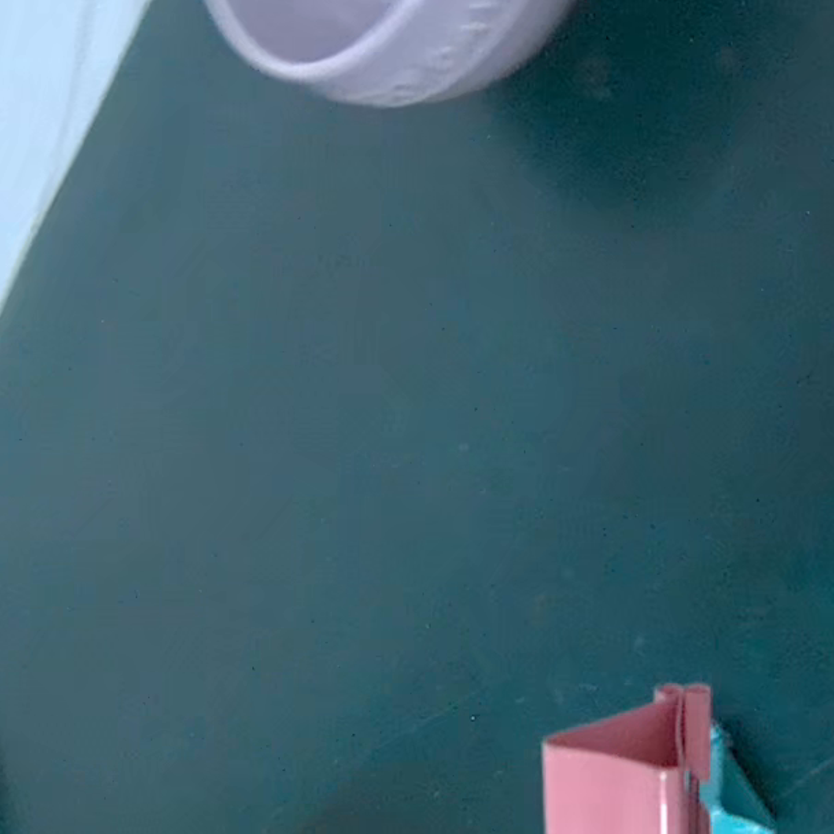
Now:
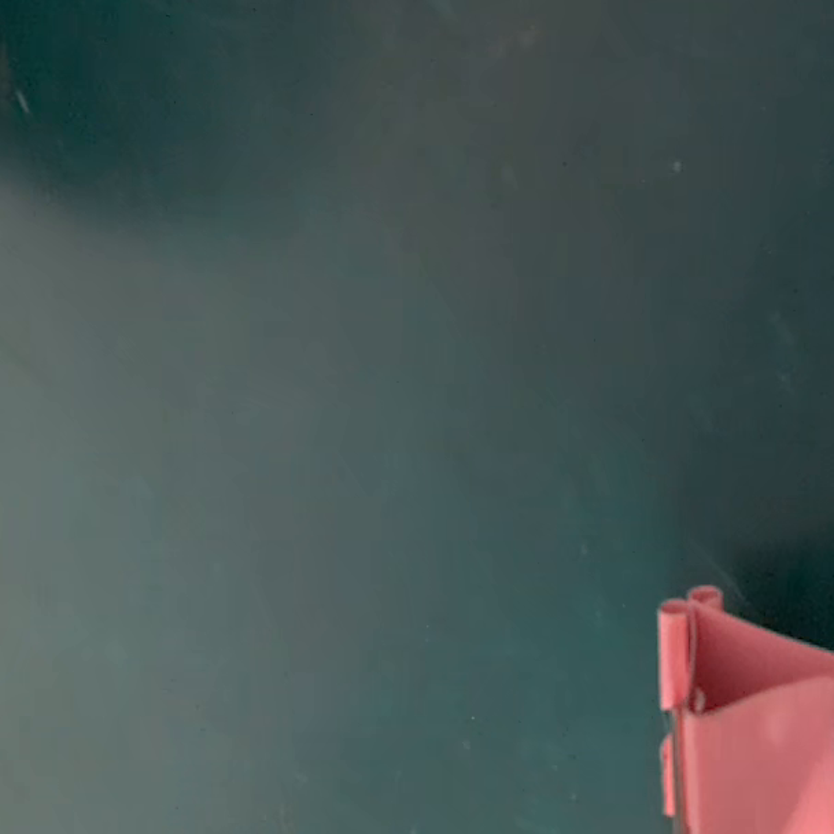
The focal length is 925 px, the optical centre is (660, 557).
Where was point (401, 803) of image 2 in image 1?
[644, 610]
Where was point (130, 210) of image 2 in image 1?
[643, 178]
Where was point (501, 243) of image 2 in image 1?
out of view
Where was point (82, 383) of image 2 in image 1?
[545, 269]
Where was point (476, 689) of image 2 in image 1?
[745, 539]
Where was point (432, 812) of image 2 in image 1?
[667, 622]
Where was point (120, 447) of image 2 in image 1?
[550, 316]
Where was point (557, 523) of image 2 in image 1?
out of view
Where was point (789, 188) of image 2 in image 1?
out of view
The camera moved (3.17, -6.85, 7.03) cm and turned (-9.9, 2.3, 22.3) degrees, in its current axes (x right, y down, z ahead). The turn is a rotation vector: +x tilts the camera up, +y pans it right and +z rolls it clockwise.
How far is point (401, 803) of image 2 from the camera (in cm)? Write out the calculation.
Match in image 1: (644, 610)
Lens distortion: small, but non-square pixels can throw off triangulation
Estimated depth ≈ 17.2 cm
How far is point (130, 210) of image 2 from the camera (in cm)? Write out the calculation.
Match in image 1: (643, 178)
Lens distortion: small, but non-square pixels can throw off triangulation
Estimated depth ≈ 15.4 cm
